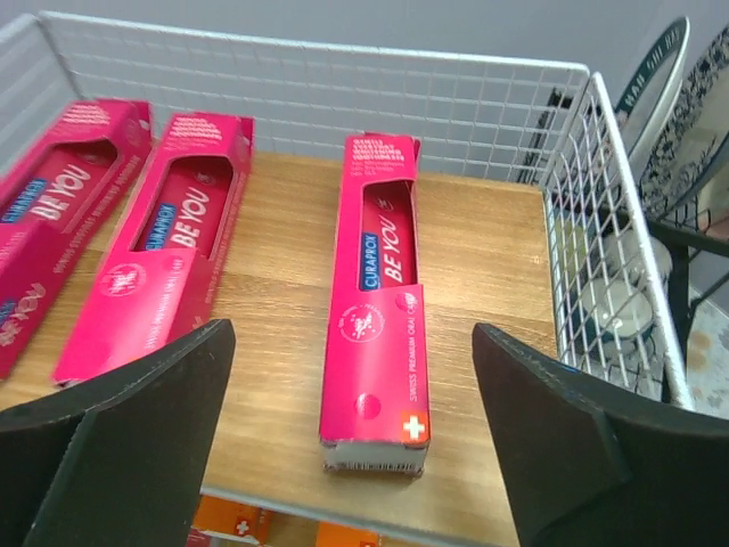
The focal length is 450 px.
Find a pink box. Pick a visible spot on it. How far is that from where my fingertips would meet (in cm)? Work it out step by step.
Where the fingertips would meet: at (351, 331), depth ≈ 14.9 cm
Pink box: at (155, 285), depth ≈ 16.9 cm
Forward = object depth − fingertip depth = 16.9 − 14.9 = 2.0 cm
Right of the fingertips ≈ -7.4 cm
Down from the fingertips ≈ -1.5 cm
Total distance = √(forward² + right² + down²) = √(2.0² + (-7.4)² + (-1.5)²) = 7.8 cm
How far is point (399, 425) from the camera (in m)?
0.139
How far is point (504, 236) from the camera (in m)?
0.235
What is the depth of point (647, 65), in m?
0.508
